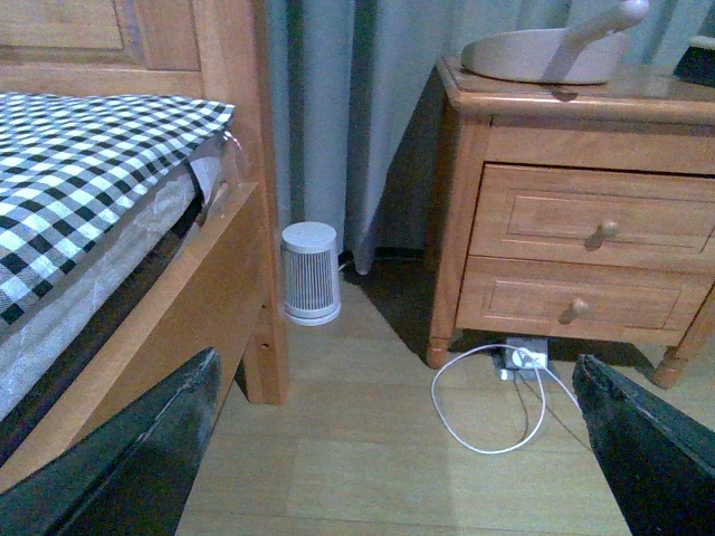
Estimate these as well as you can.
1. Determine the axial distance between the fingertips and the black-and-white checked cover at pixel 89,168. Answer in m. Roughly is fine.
0.20
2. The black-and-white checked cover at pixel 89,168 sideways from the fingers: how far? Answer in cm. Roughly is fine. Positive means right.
-18
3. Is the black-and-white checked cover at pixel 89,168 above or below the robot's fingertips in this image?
above
